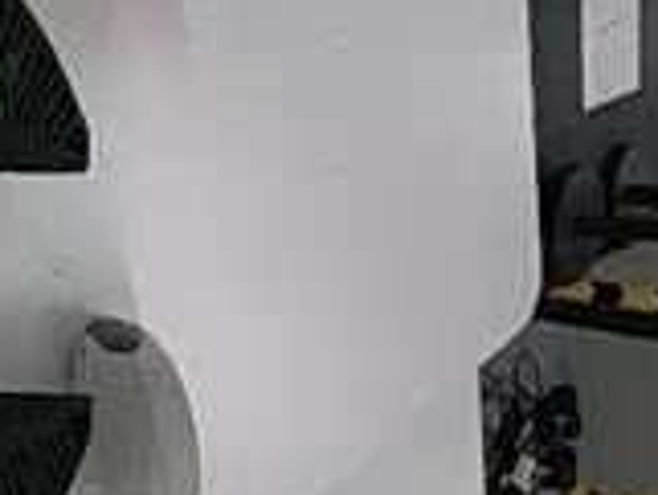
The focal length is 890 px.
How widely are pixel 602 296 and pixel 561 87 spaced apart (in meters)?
0.581

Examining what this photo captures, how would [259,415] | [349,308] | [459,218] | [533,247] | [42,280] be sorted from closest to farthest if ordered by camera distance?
[42,280]
[259,415]
[349,308]
[459,218]
[533,247]

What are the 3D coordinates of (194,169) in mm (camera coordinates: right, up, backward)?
(-57, 33, -386)

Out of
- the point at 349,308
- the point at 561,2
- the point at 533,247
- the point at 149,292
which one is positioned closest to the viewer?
the point at 149,292

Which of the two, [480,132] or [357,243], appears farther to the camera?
[480,132]

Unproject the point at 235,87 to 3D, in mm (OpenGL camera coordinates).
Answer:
(-41, 70, -399)

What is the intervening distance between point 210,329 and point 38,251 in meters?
0.096

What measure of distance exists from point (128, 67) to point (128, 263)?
7.8 cm

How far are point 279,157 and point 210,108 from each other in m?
0.049

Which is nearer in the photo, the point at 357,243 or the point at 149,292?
the point at 149,292

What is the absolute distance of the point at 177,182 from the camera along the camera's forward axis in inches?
14.96

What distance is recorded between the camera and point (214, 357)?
1.339 ft

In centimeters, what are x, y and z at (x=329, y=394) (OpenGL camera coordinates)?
(0.1, -7.9, -47.5)

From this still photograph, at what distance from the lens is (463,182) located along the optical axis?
0.556 m

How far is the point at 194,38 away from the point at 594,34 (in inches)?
88.45

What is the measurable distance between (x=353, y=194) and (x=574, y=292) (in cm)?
206.1

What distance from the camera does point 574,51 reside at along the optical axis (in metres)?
2.346

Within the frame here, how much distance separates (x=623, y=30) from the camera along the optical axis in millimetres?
2567

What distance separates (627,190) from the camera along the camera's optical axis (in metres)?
2.664

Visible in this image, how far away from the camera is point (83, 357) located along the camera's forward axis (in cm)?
32.4

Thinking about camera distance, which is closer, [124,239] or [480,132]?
[124,239]

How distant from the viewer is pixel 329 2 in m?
0.440

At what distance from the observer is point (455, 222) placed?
553 mm
